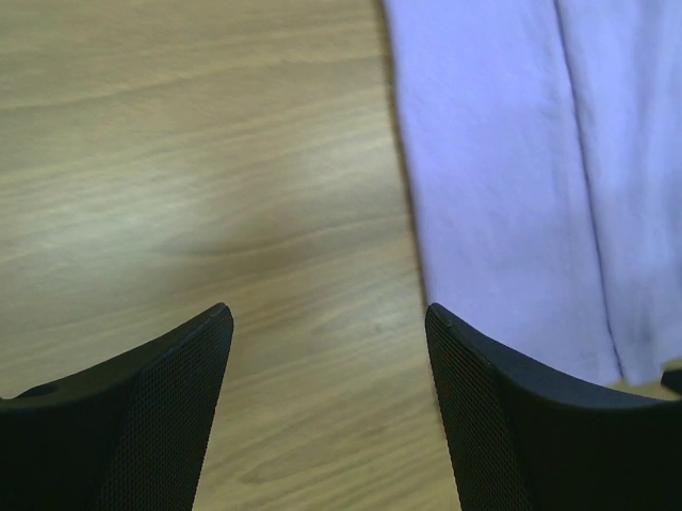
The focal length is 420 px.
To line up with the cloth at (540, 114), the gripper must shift right.
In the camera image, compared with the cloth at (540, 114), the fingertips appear lower.
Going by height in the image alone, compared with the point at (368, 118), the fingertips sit lower.
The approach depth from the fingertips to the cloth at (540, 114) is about 0.163 meters.
